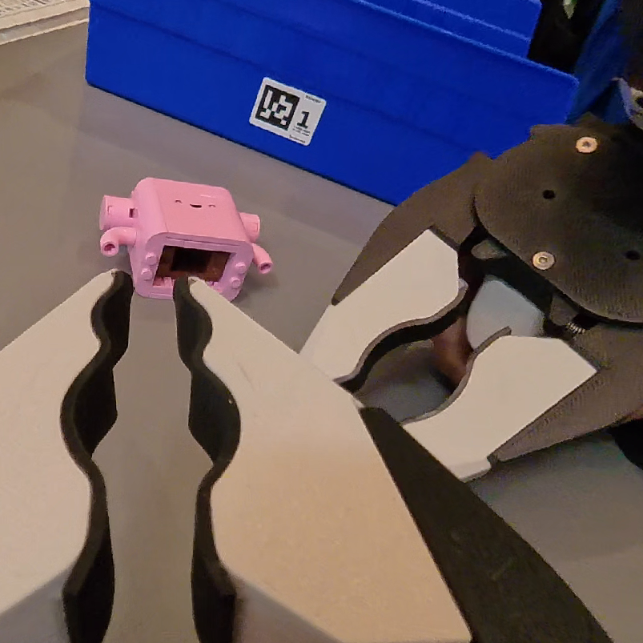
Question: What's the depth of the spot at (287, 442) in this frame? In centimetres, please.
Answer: Approximately 9.0 cm.

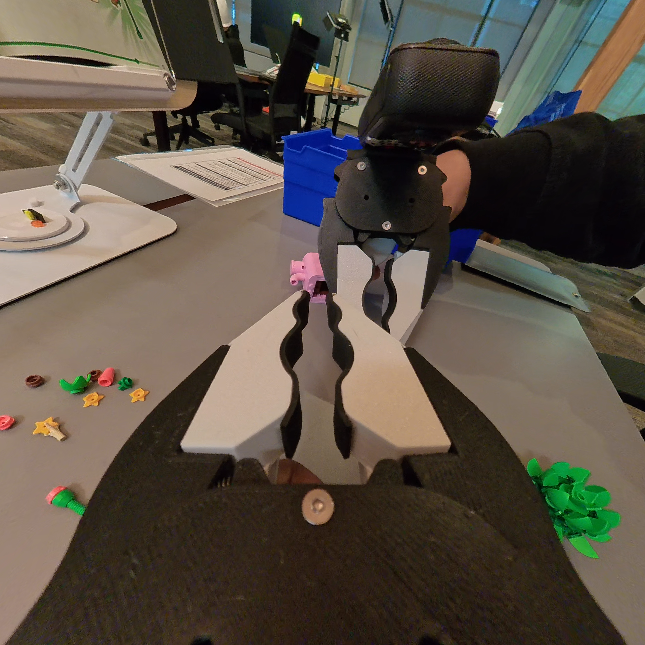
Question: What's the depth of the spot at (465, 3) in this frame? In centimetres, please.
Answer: Approximately 459.5 cm.

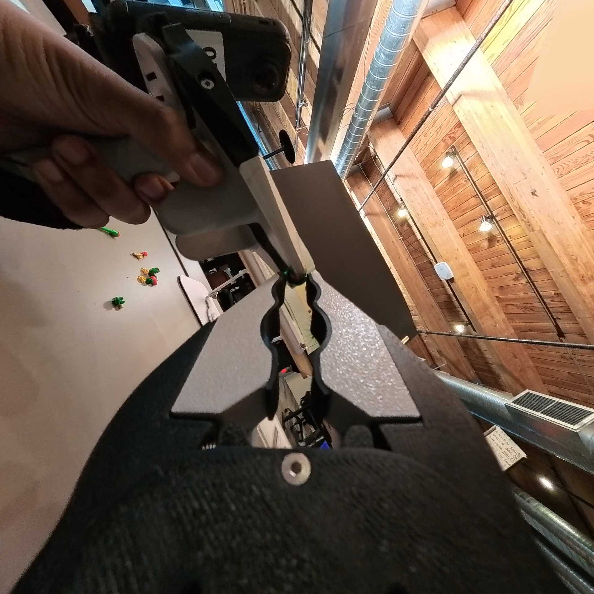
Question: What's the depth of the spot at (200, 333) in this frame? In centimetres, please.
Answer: Approximately 8.9 cm.

